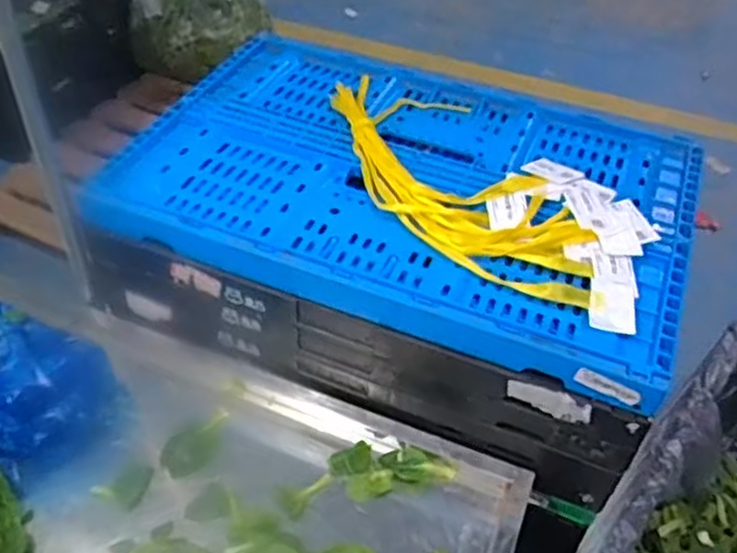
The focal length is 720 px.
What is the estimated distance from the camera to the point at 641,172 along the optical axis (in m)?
0.776

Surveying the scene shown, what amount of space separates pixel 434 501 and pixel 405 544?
0.165 ft

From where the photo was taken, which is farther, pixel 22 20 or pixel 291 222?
pixel 22 20

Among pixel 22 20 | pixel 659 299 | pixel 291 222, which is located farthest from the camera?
pixel 22 20

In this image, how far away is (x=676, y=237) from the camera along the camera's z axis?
698mm

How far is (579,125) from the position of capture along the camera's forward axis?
841 millimetres

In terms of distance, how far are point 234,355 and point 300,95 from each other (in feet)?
1.081

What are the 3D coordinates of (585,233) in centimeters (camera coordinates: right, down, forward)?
(21.0, -4.1, 69.1)

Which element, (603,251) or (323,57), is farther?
(323,57)

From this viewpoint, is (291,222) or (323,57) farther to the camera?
(323,57)

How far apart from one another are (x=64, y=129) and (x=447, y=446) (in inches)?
72.08

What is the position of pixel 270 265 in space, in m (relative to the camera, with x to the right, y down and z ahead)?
(-0.093, -0.011, 0.683)

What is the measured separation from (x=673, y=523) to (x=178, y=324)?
60.7 centimetres

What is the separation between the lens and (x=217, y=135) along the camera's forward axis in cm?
79.8

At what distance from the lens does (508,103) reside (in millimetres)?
870

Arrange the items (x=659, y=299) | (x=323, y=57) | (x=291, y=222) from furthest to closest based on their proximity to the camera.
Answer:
(x=323, y=57) → (x=291, y=222) → (x=659, y=299)

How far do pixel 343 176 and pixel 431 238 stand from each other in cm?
12.8

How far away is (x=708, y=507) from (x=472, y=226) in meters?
0.466

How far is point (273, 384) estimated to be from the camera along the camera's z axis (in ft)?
2.517

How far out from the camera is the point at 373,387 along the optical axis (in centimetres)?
72.6

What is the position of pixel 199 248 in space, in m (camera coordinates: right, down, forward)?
(-0.165, -0.027, 0.701)

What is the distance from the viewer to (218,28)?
212.7 centimetres

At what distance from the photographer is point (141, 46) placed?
6.993 ft
